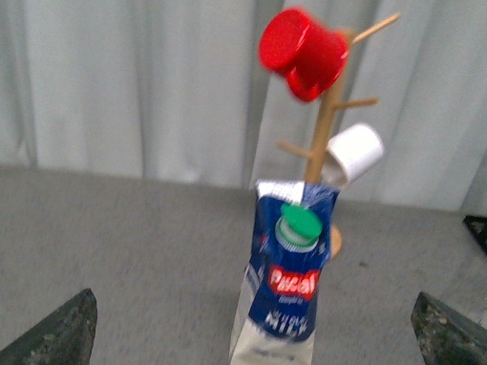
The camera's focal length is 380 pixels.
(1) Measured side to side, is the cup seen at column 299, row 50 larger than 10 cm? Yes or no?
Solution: no
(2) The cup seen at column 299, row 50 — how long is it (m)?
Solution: 0.093 m
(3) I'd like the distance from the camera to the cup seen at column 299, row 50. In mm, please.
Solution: 371 mm
